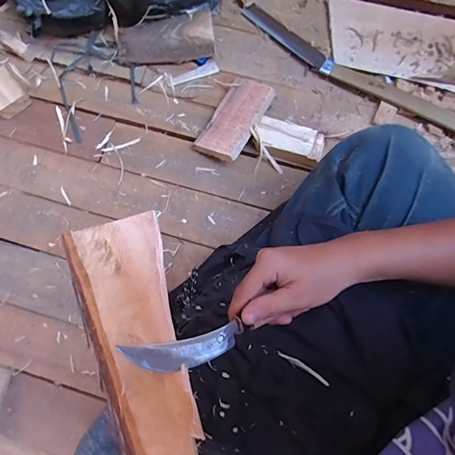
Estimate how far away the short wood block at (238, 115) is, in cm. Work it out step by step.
Edge pixels: (258, 82), (211, 156)
Physical size ≈ 14.8 cm
Apparent size = √((258 − 211)² + (156 − 82)²) = 88 px
Focal length ≈ 360 px
Depth = focal length × physical size / apparent size = 360 × 14.8 / 88 = 60.5 cm
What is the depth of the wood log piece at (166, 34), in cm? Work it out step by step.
Edge pixels: (118, 49), (213, 29)
Physical size ≈ 17.9 cm
Apparent size = √((213 − 118)² + (49 − 29)²) = 97 px
Depth = focal length × physical size / apparent size = 360 × 17.9 / 97 = 66.4 cm
